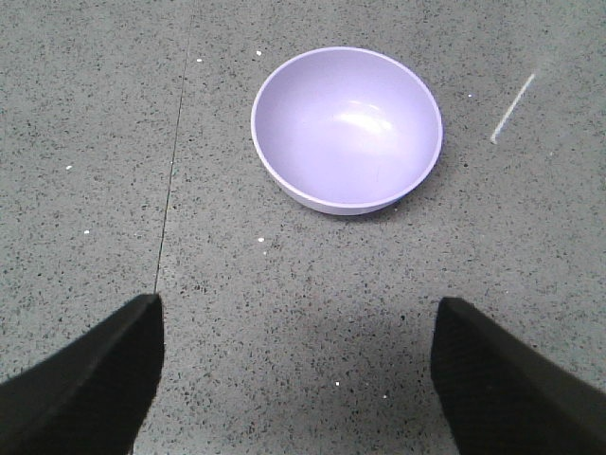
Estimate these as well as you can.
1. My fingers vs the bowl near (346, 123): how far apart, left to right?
I'd say 0.038 m right.
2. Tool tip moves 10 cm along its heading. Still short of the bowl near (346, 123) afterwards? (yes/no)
yes
